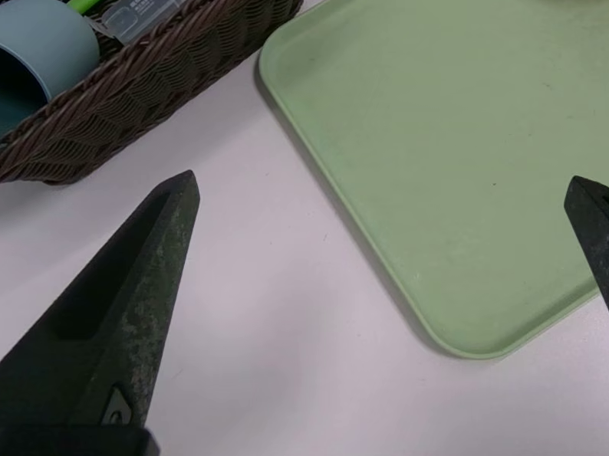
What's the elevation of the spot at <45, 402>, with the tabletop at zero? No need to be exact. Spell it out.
Twenty-five centimetres.
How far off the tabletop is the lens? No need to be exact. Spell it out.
Thirty-one centimetres.
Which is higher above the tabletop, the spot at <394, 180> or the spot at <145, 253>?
The spot at <145, 253>.
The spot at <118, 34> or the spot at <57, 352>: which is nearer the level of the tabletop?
The spot at <118, 34>.
